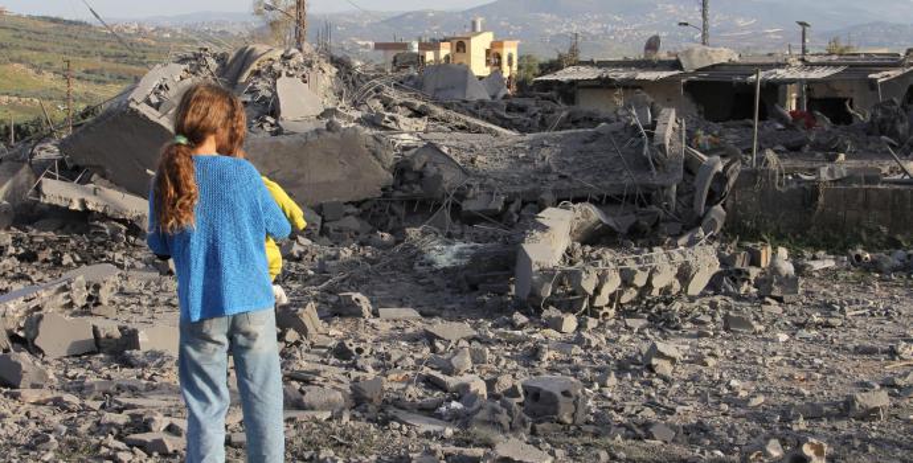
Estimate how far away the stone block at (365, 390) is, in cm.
624.2
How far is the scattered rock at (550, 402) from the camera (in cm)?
600.4
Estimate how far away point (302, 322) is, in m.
8.18
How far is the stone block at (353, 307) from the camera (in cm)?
920.3
